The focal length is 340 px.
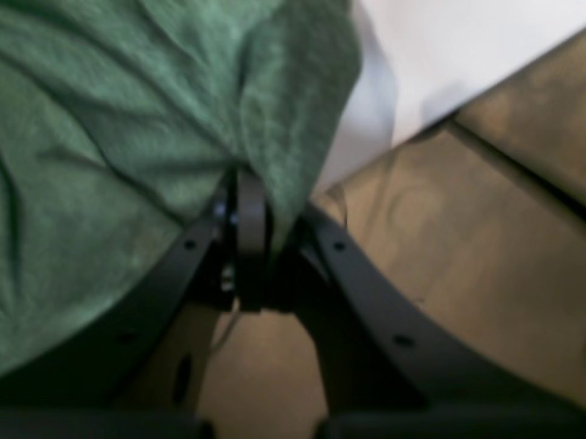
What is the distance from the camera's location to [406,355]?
0.179 ft

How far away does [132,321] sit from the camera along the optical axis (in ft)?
0.191

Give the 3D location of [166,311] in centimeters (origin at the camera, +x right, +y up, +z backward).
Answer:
(-2.4, -1.7, -6.1)

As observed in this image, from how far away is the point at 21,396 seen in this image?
42mm

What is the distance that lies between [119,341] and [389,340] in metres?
0.045

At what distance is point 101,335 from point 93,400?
0.046 feet

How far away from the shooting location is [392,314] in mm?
64

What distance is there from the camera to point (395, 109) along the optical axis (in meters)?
0.171

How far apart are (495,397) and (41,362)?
67 mm

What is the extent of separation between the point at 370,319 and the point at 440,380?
14 millimetres

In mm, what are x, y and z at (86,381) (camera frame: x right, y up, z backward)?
(-30, -23, -45)

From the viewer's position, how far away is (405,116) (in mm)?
172

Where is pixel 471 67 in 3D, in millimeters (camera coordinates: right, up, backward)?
(81, 69, -160)

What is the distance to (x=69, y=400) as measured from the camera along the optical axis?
0.139 feet

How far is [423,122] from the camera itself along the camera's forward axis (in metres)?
0.172

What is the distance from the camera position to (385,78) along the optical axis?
16.5cm
